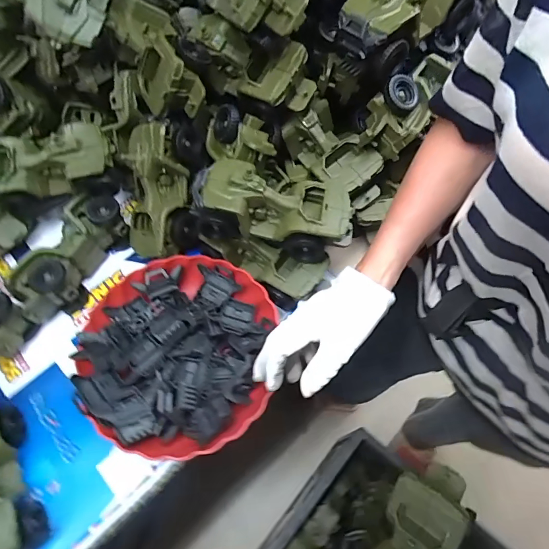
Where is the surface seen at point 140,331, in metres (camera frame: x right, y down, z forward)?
(-0.178, 0.076, 0.502)

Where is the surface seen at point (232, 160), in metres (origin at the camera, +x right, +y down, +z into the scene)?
(-0.051, -0.138, 0.468)

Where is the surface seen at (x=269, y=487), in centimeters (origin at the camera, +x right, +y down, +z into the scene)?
(-1.5, 61.3, 108.8)

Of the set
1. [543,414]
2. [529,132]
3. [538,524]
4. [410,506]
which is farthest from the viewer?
[538,524]

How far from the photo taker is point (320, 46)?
502 mm

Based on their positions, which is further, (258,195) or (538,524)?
(538,524)

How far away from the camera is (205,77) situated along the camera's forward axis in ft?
1.671

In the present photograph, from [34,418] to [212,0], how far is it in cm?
55.7

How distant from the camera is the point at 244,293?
0.520 m

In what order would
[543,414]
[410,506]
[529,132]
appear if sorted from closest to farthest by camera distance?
[529,132] < [543,414] < [410,506]

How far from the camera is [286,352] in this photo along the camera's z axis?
0.375 meters

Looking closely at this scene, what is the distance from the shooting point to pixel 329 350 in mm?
362

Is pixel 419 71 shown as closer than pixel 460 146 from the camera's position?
No

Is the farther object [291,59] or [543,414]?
[291,59]

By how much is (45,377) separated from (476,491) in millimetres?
1186

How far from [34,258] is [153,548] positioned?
86.4cm

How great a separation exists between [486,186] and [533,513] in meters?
1.196

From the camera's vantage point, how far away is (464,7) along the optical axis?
46.3 centimetres

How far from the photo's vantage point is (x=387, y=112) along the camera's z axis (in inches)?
18.39

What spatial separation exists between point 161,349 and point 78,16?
39.7cm

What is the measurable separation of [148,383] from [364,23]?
47.1 centimetres

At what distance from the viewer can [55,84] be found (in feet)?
1.856

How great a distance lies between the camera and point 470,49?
30.2 centimetres
